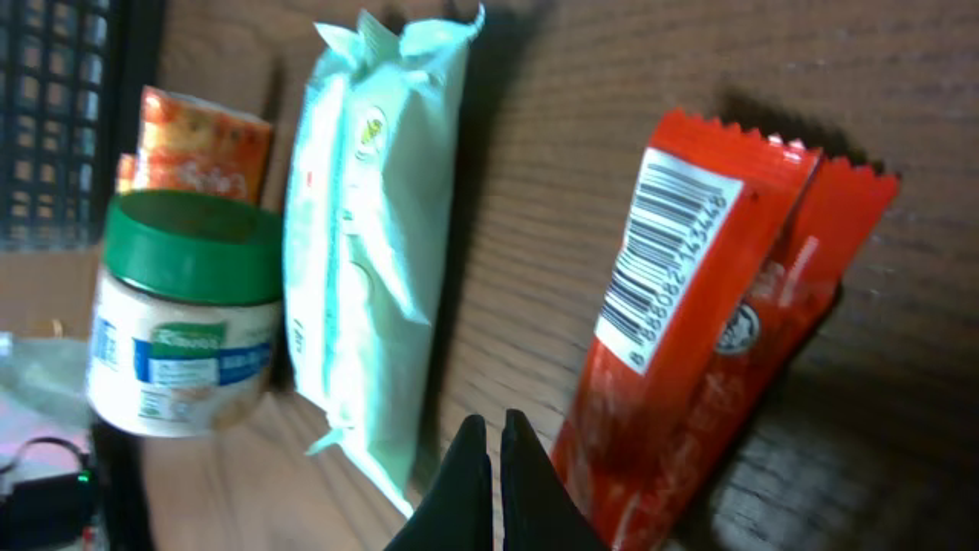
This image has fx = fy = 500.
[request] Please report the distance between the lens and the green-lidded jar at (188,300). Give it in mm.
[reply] 172 mm.
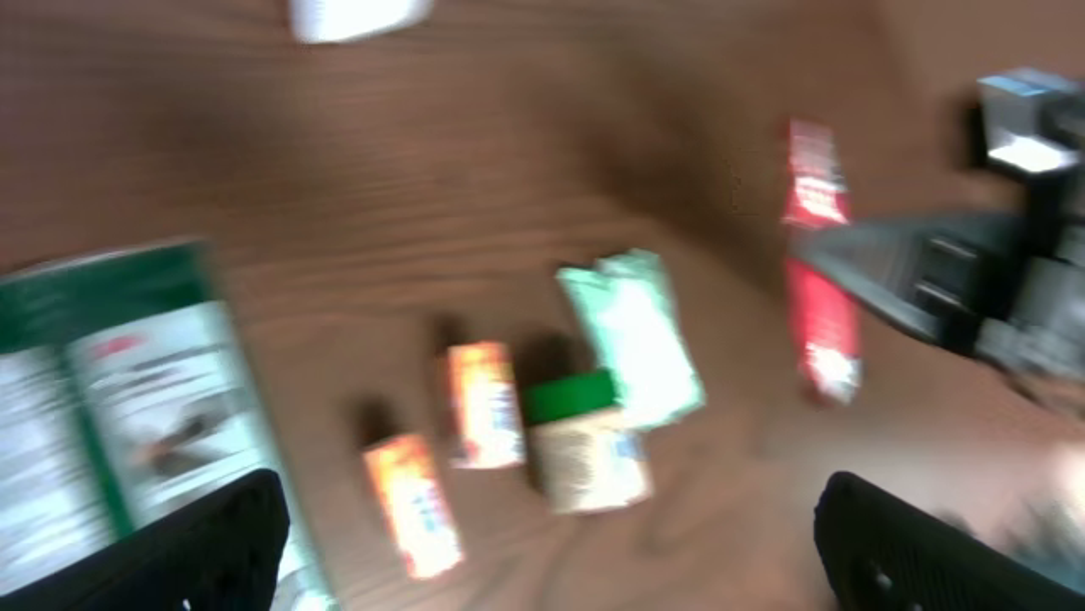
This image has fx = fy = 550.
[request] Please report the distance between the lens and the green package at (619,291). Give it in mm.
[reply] 426 mm.
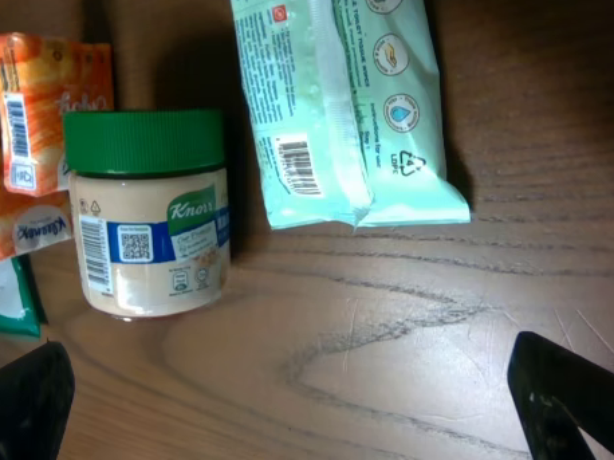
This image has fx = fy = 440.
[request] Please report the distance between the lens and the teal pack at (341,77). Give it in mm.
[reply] 151 mm.
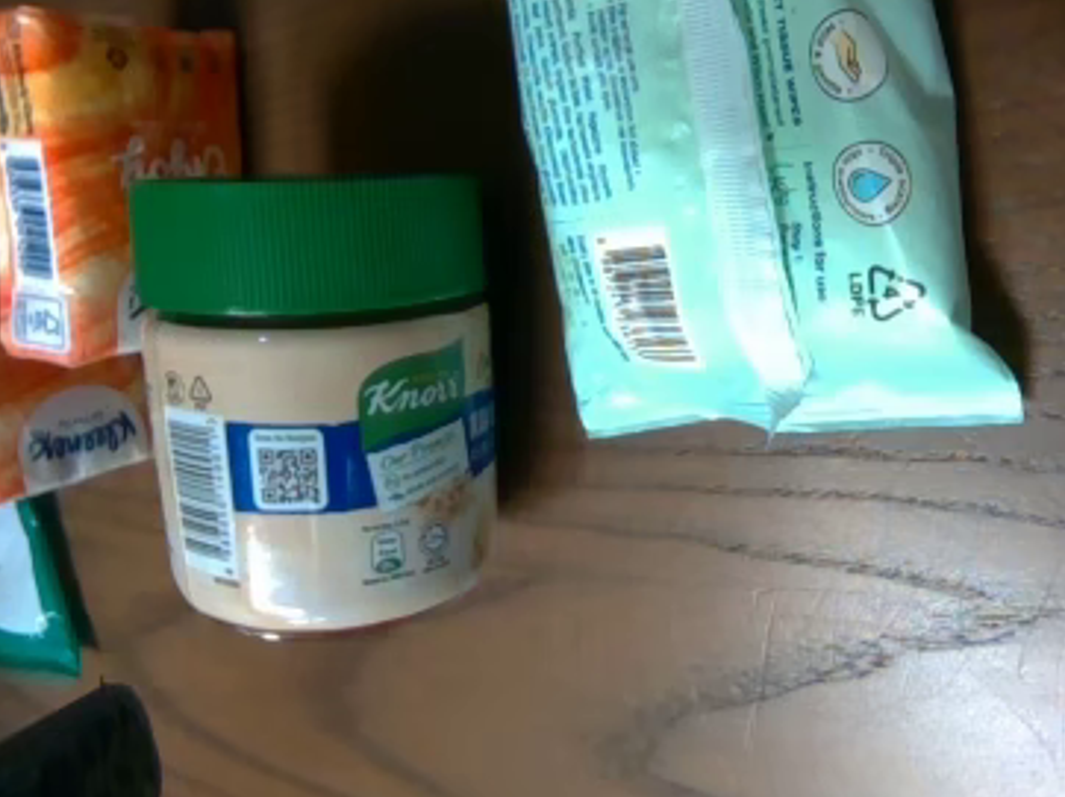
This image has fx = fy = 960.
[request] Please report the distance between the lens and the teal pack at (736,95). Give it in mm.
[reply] 150 mm.
